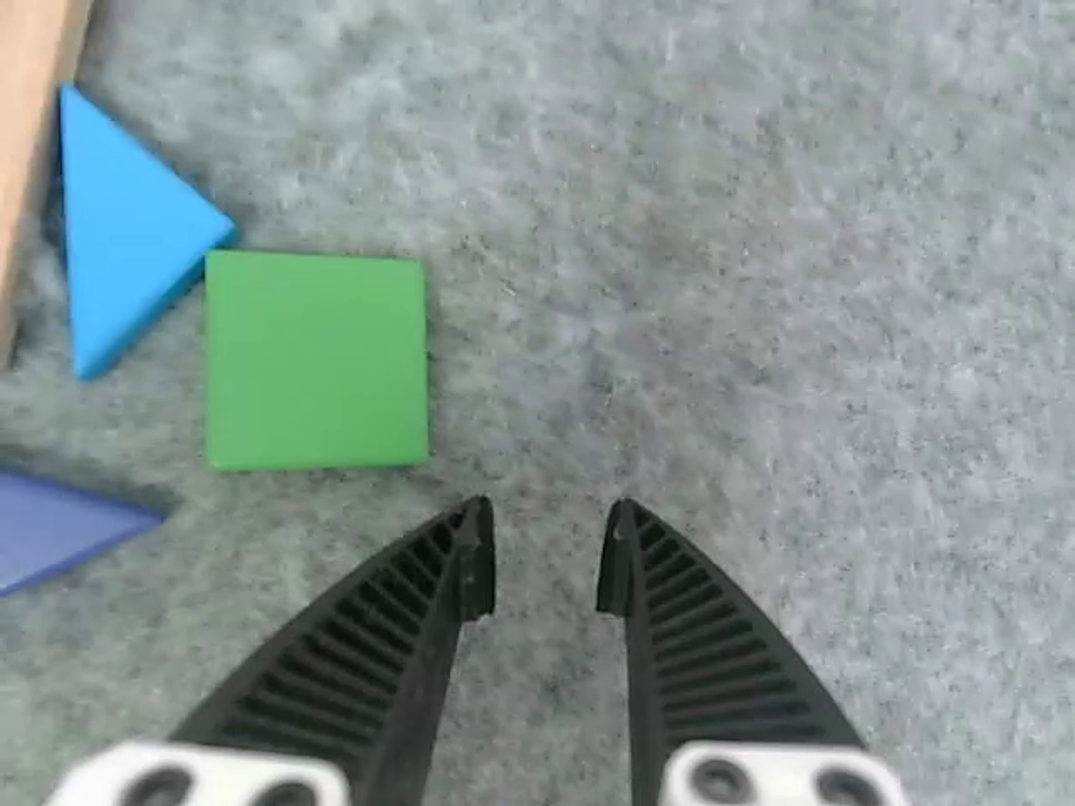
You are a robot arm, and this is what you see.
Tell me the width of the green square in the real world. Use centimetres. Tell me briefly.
3.5 centimeters wide.
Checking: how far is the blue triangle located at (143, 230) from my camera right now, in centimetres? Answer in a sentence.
It's roughly 12.5 centimeters from the lens.
